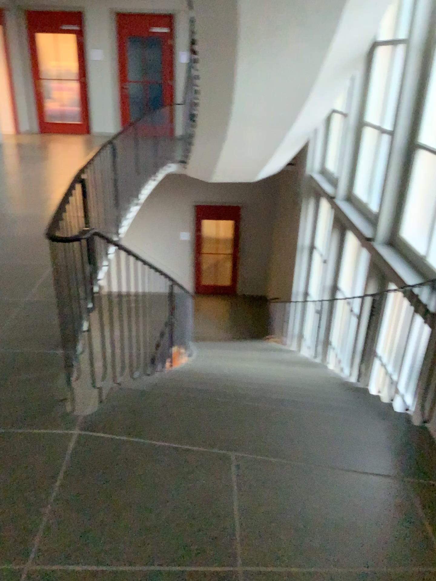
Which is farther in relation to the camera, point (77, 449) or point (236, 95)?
point (236, 95)

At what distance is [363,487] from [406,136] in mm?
3339

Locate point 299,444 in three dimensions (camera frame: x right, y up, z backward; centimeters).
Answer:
(38, -73, -222)

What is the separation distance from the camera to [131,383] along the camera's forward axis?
275 cm

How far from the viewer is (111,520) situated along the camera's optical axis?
1823mm

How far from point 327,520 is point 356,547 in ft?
0.46

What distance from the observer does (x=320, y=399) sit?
293 centimetres

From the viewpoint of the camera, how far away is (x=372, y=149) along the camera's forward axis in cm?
483

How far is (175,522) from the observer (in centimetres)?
182

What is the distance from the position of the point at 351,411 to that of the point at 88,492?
1.43 meters

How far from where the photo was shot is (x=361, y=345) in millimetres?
4609

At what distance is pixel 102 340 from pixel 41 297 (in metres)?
0.97

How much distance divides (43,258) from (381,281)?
3.17 metres

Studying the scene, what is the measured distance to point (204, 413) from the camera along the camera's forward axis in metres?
2.41

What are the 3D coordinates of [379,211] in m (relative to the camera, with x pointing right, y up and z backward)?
(1.55, 0.70, -4.65)

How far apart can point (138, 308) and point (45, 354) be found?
1.98 feet

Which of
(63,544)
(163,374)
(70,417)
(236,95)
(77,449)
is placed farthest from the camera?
(236,95)

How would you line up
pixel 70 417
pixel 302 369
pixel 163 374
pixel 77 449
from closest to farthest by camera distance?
pixel 77 449 < pixel 70 417 < pixel 163 374 < pixel 302 369

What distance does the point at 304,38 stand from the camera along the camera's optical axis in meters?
4.00

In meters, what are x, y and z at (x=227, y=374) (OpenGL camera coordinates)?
(0.07, -0.67, -3.61)

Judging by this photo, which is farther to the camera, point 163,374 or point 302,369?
point 302,369

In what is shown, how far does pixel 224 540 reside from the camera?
1760 millimetres

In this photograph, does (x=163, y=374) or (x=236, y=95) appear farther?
(x=236, y=95)
